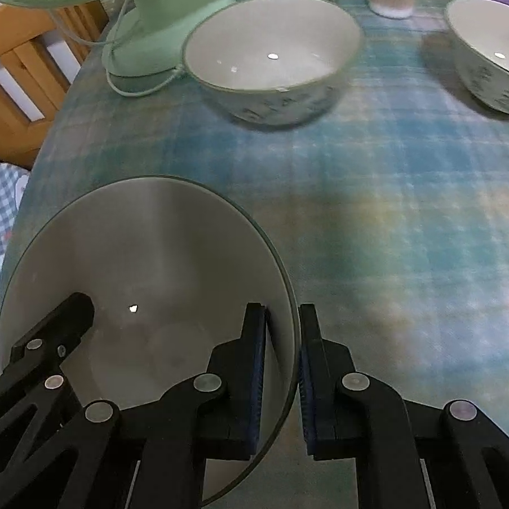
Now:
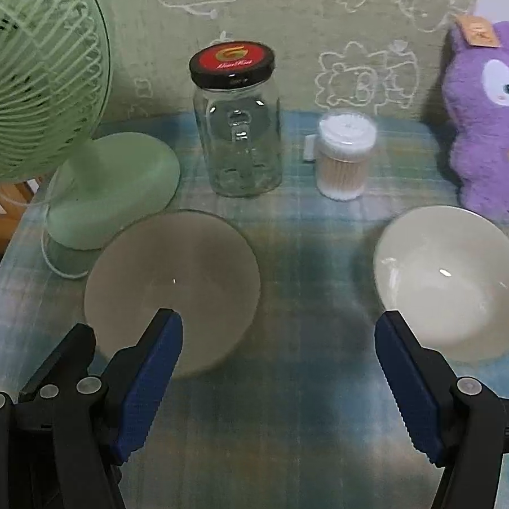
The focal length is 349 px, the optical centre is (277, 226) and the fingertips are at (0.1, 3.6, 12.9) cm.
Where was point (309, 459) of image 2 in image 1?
[426, 205]
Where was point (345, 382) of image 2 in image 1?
[441, 137]
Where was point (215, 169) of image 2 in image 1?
out of view
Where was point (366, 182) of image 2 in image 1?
[413, 8]
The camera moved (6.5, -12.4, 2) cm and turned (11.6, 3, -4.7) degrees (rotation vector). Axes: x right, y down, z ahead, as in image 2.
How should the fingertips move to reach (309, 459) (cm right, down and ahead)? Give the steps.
In image 1: (426, 205)
Lens distortion: too large to triangulate
Depth: about 20.0 cm
Right of the camera: about 2.2 cm
Down from the camera: about 16.1 cm
Offset = (right, down, depth) - fingertips = (2.2, 16.1, 20.0) - (0.1, 3.6, 12.9) = (2.1, 12.5, 7.1) cm
Between the fingers? no
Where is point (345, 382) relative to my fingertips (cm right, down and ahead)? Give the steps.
In image 1: (441, 137)
Lens distortion: too large to triangulate
Depth: about 23.5 cm
Right of the camera: about 5.1 cm
Down from the camera: about 11.5 cm
Offset = (right, down, depth) - fingertips = (5.1, 11.5, 23.5) - (0.1, 3.6, 12.9) = (5.0, 7.9, 10.6) cm
Between the fingers? no
